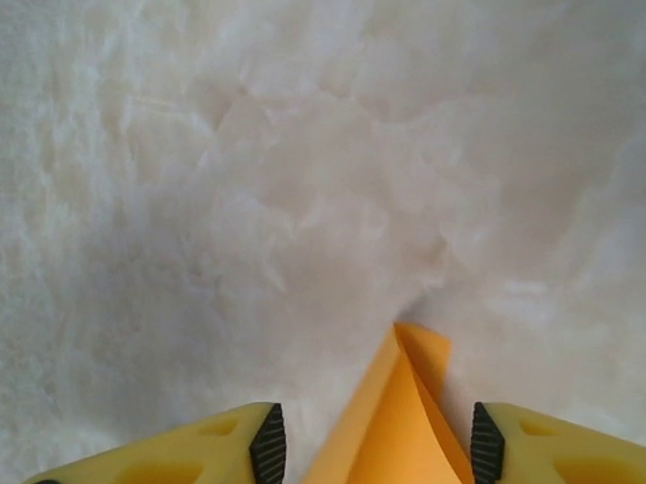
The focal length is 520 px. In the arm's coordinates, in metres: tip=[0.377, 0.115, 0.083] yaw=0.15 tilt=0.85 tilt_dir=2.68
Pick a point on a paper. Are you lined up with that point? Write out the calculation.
Paper: at (403, 463)
Where the gripper would land if lowered vertically: (550, 354)
Gap right in the image ≈ -0.049 m
Gap up in the image ≈ -0.043 m
Image right, in the arm's axes = (cos(yaw), sin(yaw)) = (cos(0.15), sin(0.15)) = (0.989, 0.149)
Image up, in the arm's axes = (-sin(yaw), cos(yaw)) = (-0.149, 0.989)
Move = gap right * image right + gap up * image up = -0.049 * (0.989, 0.149) + (-0.043) * (-0.149, 0.989) = (-0.042, -0.050) m
Goal = tip + move = (0.377, 0.115) + (-0.042, -0.050) = (0.335, 0.065) m
Distance to move = sqrt((-0.042)^2 + (-0.050)^2) = 0.065 m
Lined up (within 0.02 m)? 0.065 >= 0.02, so no
